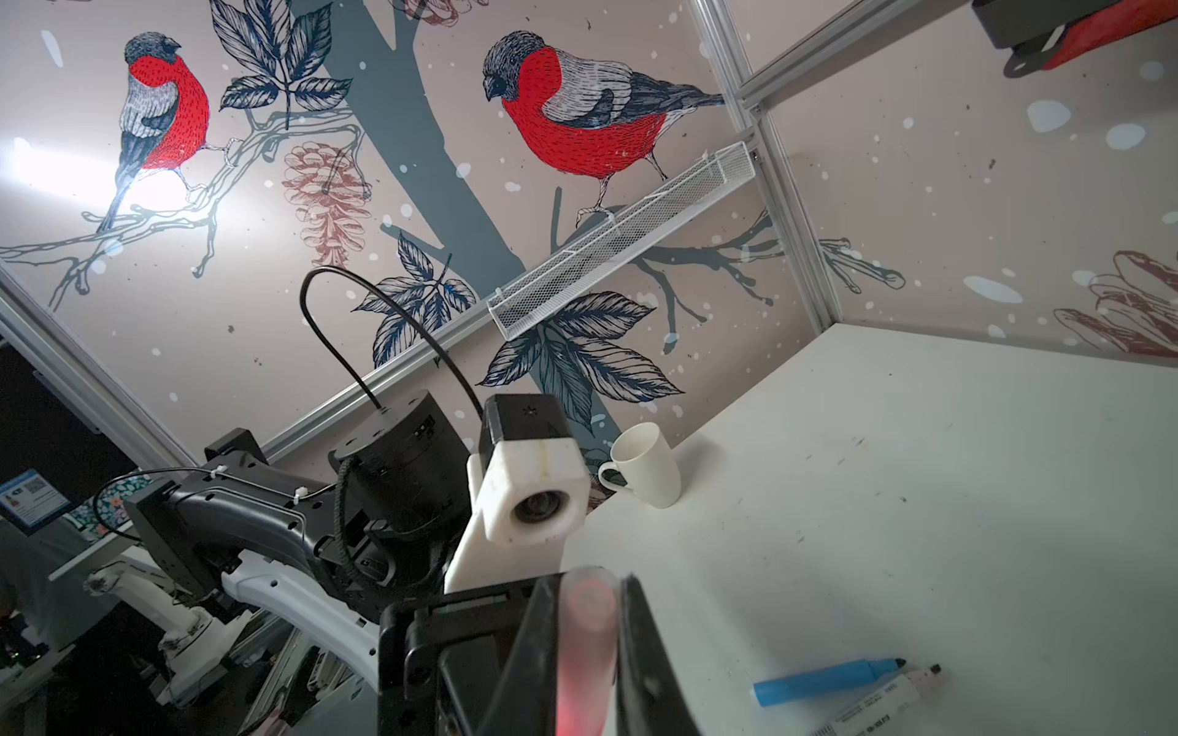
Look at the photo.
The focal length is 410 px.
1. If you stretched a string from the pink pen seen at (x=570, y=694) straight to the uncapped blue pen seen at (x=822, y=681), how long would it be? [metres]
0.373 m
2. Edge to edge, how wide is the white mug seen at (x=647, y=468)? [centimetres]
10.9 cm
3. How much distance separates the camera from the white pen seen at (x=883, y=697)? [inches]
12.1 in
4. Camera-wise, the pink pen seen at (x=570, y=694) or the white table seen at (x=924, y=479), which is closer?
The pink pen
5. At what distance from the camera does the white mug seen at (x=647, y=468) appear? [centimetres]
58.4 cm
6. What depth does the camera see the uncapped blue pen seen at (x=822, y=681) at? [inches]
13.3 in
